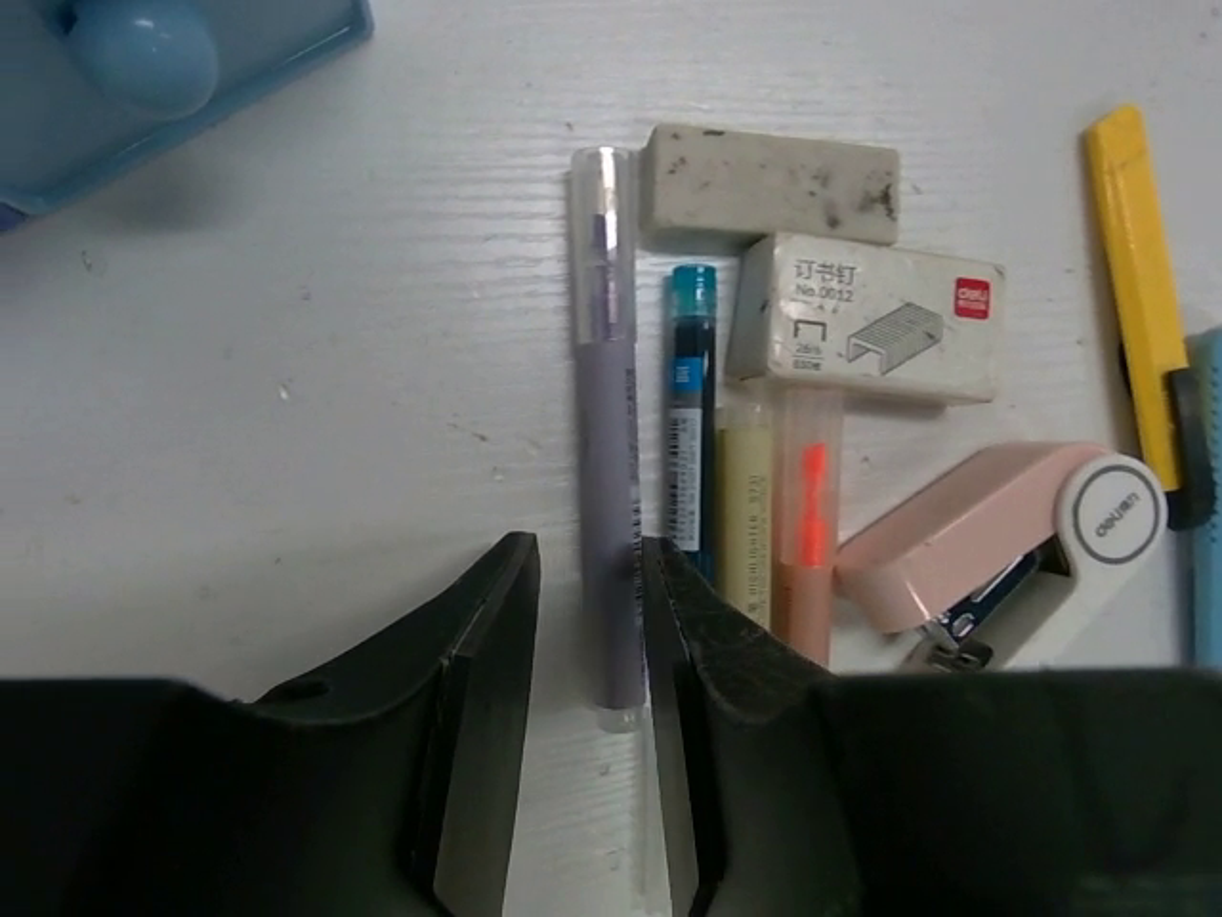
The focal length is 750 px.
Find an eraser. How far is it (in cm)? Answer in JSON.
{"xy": [715, 186], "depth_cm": 15.0}
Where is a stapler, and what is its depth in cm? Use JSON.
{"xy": [999, 562], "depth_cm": 15.3}
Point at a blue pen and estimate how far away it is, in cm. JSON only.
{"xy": [694, 281], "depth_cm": 15.6}
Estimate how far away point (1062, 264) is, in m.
0.178
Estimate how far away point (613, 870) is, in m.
0.163
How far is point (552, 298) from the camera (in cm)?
15.4
